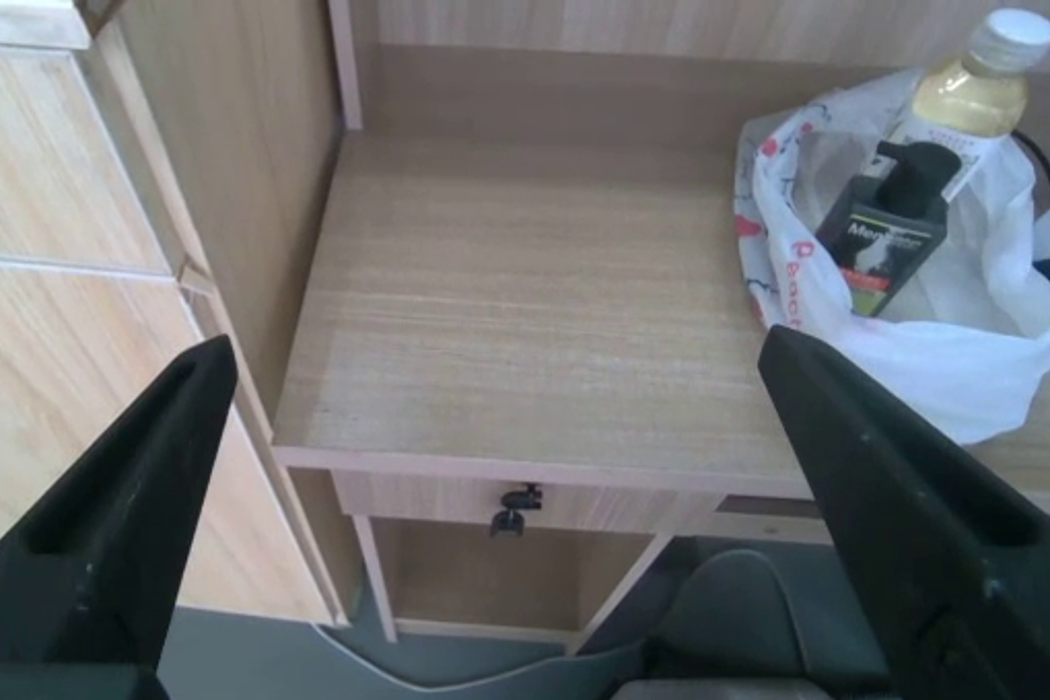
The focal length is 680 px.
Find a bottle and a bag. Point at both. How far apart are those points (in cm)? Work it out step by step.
Bottle: pixel (960, 114), depth ≈ 43.6 cm
Bag: pixel (960, 346), depth ≈ 38.3 cm
Gap in the image plane ≈ 15.8 cm
Depth gap = 43.6 - 38.3 = 5.3 cm
Straight-line distance = √(gap in the image plane² + depth gap²) = √(15.8² + 5.3²) = 16.7 cm
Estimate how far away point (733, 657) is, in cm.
105.3
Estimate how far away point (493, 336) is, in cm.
49.6
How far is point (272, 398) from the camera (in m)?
0.53
